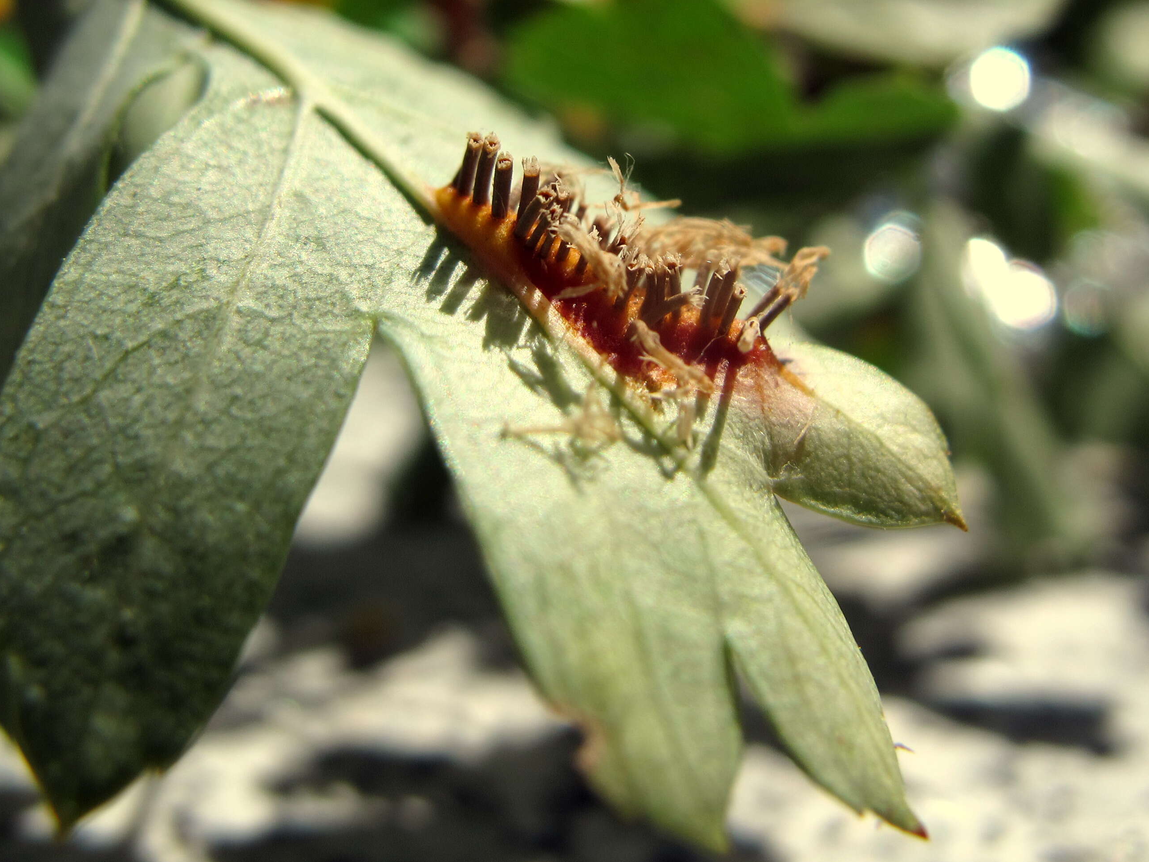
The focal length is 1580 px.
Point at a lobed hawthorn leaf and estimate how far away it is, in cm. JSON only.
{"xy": [262, 402], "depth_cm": 4.8}
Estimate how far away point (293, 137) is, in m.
0.055
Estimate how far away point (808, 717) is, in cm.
4.5
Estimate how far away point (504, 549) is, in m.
0.044
